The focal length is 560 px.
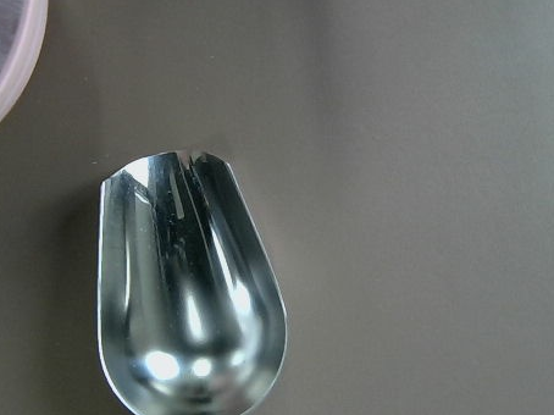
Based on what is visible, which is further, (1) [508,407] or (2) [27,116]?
(1) [508,407]

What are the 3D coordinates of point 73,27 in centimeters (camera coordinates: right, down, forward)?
(-11.4, -10.1, 31.8)

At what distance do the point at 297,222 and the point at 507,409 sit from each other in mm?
176

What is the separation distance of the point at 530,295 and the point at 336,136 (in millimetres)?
155

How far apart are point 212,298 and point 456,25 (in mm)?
213

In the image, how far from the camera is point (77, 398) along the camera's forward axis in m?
0.328

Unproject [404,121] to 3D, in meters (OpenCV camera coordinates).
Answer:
(0.075, -0.051, 0.336)

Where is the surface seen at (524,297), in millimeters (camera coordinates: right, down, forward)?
(151, 55, 348)

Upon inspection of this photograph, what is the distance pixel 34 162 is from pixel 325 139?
0.167 meters

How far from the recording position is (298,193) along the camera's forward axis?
13.12 inches

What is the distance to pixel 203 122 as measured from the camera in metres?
0.326

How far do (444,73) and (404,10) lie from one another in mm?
44

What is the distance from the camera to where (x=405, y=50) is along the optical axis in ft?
1.096

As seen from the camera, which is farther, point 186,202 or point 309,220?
point 309,220

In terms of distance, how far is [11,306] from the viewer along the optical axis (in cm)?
32.2

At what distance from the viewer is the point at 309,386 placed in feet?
1.115

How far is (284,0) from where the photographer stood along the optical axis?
0.327m

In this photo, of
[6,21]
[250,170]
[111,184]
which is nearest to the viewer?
[6,21]

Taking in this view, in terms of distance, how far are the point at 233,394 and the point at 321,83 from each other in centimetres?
18.2

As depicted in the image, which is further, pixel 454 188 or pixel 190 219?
pixel 454 188

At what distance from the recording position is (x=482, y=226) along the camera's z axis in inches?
13.52

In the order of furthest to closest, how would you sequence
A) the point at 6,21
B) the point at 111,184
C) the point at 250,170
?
1. the point at 250,170
2. the point at 111,184
3. the point at 6,21

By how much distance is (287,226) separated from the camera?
0.334 m
